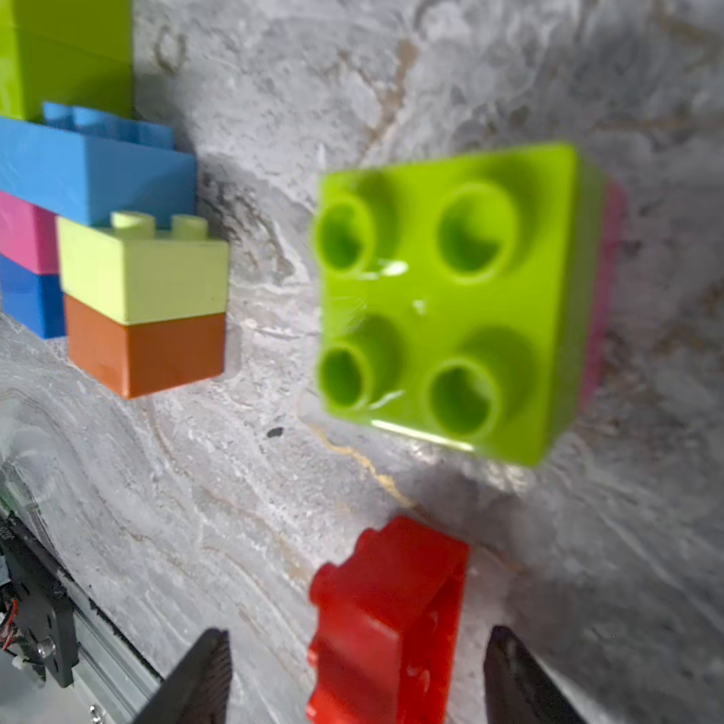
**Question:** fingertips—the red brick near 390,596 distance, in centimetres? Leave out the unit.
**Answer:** 2

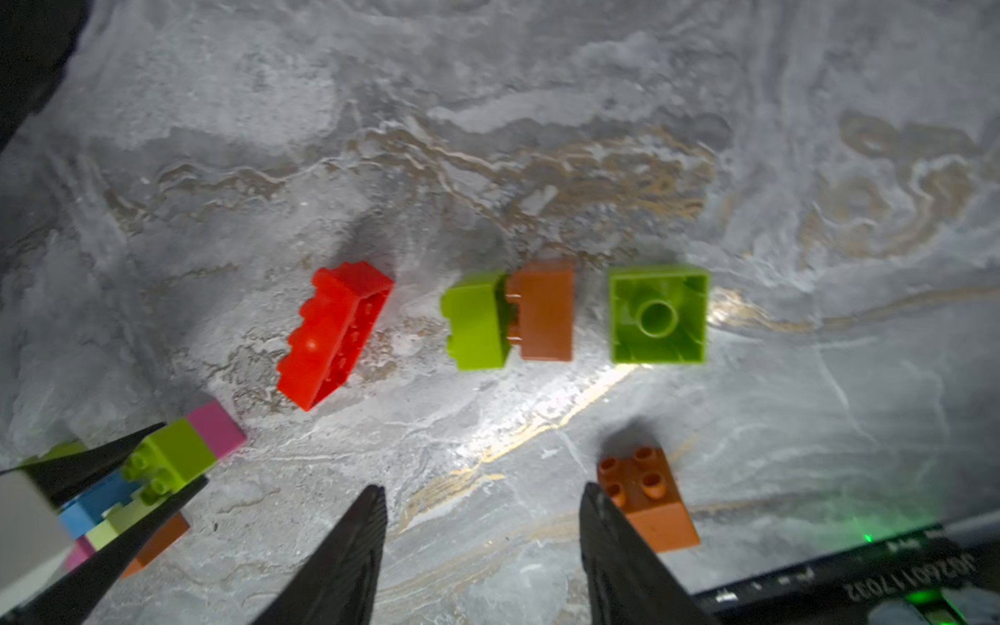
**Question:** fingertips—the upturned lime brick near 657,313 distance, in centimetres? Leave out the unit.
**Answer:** 9

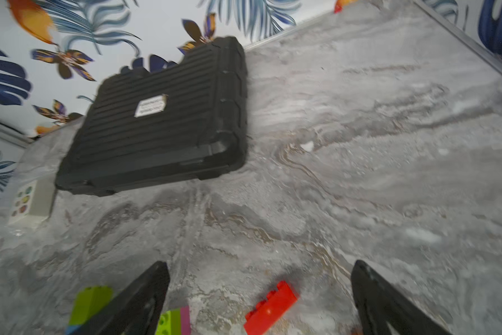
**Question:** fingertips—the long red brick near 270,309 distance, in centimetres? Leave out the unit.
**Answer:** 15

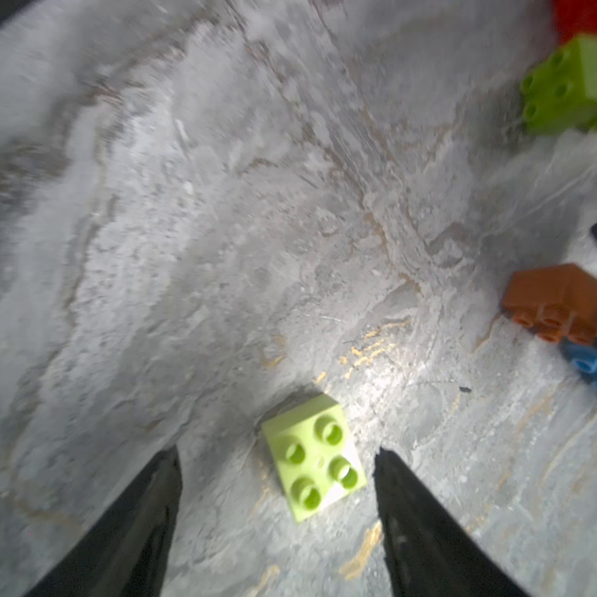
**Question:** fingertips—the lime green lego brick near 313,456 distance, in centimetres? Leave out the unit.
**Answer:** 4

